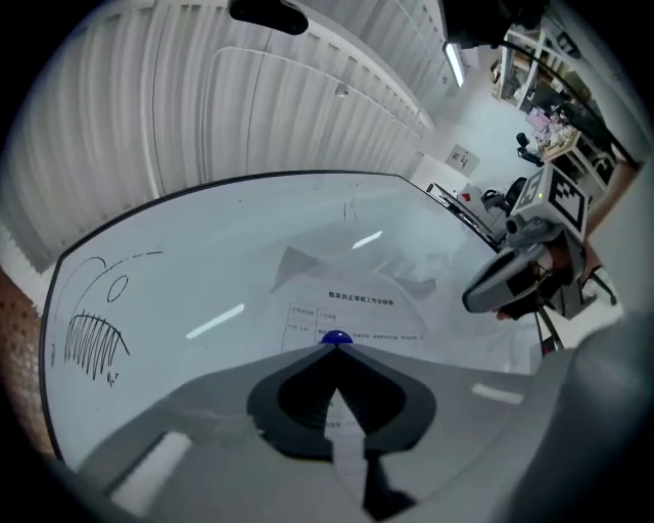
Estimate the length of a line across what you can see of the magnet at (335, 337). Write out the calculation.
Real size ≈ 2.5 cm
Edges: (322, 337), (351, 337)
Apparent size = 351 − 322 = 29 px
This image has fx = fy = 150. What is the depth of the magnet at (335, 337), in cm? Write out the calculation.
Distance = focal length × real size / apparent size = 150 × 2.5 / 29 = 12.9 cm
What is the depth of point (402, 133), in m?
2.155
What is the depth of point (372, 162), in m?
2.331
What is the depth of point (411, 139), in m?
2.446
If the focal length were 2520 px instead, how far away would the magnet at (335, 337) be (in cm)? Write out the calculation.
Distance = focal length × real size / apparent size = 2520 × 2.5 / 29 = 217.2 cm
